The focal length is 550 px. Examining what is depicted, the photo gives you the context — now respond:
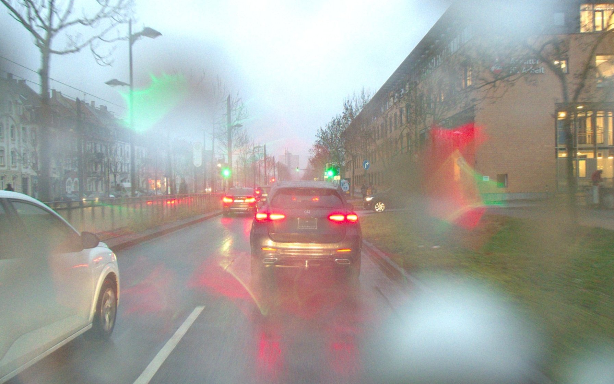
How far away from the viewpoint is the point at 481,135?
38815 mm

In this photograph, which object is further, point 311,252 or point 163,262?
point 163,262

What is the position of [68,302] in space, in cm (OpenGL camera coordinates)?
(-192, -84, -445)

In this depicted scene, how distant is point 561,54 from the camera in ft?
42.6

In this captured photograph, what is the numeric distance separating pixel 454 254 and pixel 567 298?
14.2 ft

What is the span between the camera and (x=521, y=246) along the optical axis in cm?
1130

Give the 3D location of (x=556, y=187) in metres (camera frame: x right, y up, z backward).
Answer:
(17.49, 0.32, -38.86)

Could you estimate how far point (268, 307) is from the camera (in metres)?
8.16

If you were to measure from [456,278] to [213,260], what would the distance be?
143 inches

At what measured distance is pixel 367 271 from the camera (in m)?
8.34

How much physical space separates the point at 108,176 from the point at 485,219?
3251cm

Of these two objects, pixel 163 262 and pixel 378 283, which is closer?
pixel 378 283

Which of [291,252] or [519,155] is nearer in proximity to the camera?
[291,252]

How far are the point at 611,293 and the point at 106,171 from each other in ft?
136

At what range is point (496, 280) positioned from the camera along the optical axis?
803cm

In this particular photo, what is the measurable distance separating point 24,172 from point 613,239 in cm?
7885

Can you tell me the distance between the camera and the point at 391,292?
835 cm

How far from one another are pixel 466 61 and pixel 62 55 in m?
10.1

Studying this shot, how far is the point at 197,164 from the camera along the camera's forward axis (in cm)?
3176

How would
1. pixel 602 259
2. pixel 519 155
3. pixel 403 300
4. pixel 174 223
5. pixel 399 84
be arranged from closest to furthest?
1. pixel 403 300
2. pixel 602 259
3. pixel 174 223
4. pixel 399 84
5. pixel 519 155

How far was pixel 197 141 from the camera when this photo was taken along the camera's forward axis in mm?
31579

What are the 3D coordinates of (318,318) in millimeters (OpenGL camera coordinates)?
(169, -1799, -8264)

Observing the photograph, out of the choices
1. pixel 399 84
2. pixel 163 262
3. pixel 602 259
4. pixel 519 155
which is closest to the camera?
pixel 602 259
